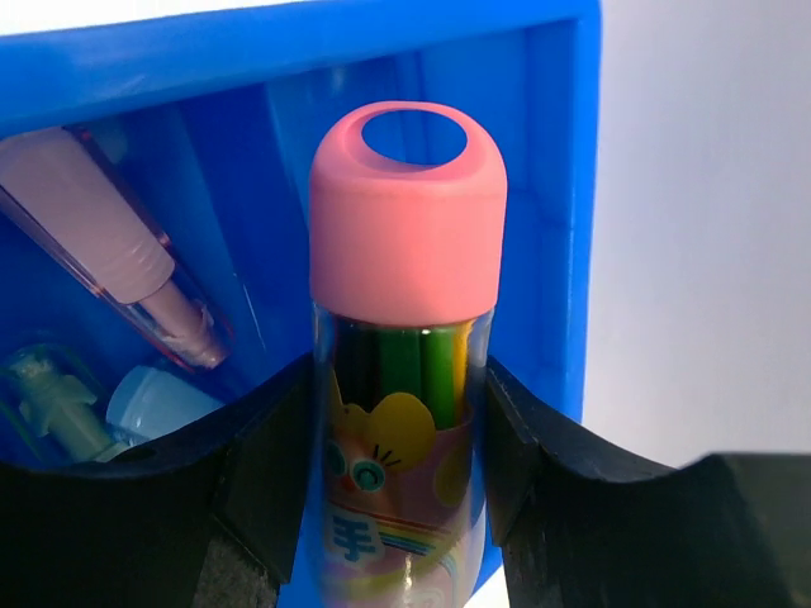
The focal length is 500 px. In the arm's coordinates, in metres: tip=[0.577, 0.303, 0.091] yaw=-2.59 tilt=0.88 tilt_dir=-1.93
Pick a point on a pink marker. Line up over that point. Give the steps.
Pink marker: pixel (114, 241)
Where the gripper would land: (289, 306)
Error right in the image ≈ -0.056 m
Error up in the image ≈ 0.039 m
Image right, in the arm's axes = (cos(yaw), sin(yaw)) = (cos(-2.59), sin(-2.59)) = (-0.852, -0.524)
Image up, in the arm's axes = (-sin(yaw), cos(yaw)) = (0.524, -0.852)
Move = error right × image right + error up × image up = -0.056 × (-0.852, -0.524) + 0.039 × (0.524, -0.852) = (0.068, -0.004) m
New position = tip + move = (0.577, 0.303) + (0.068, -0.004) = (0.645, 0.299) m
Length of the move = √(0.068² + (-0.004)²) = 0.068 m
Lined up already (within 0.02 m)? 0.068 ≥ 0.02, so no
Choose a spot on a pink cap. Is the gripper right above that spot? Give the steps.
Pink cap: pixel (408, 215)
Where the gripper would land: (289, 306)
Error right in the image ≈ -0.024 m, after correcting for the viewing angle (in raw pixels, the point is right of the landing spot)
Error up in the image ≈ 0.053 m
Image right, in the arm's axes = (cos(yaw), sin(yaw)) = (cos(-2.59), sin(-2.59)) = (-0.852, -0.524)
Image up, in the arm's axes = (-sin(yaw), cos(yaw)) = (0.524, -0.852)
Move = error right × image right + error up × image up = -0.024 × (-0.852, -0.524) + 0.053 × (0.524, -0.852) = (0.048, -0.033) m
New position = tip + move = (0.577, 0.303) + (0.048, -0.033) = (0.625, 0.270) m
Length of the move = √(0.048² + (-0.033)²) = 0.058 m
Lined up (within 0.02 m)? 0.058 ≥ 0.02, so no
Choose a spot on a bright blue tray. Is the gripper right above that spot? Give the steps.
Bright blue tray: pixel (564, 165)
Where the gripper would land: (289, 306)
Error right in the image ≈ 0.049 m
Error up in the image ≈ 0.055 m
Image right, in the arm's axes = (cos(yaw), sin(yaw)) = (cos(-2.59), sin(-2.59)) = (-0.852, -0.524)
Image up, in the arm's axes = (-sin(yaw), cos(yaw)) = (0.524, -0.852)
Move = error right × image right + error up × image up = 0.049 × (-0.852, -0.524) + 0.055 × (0.524, -0.852) = (-0.013, -0.073) m
New position = tip + move = (0.577, 0.303) + (-0.013, -0.073) = (0.564, 0.230) m
Length of the move = √((-0.013)² + (-0.073)²) = 0.074 m
Lined up (within 0.02 m)? 0.074 ≥ 0.02, so no
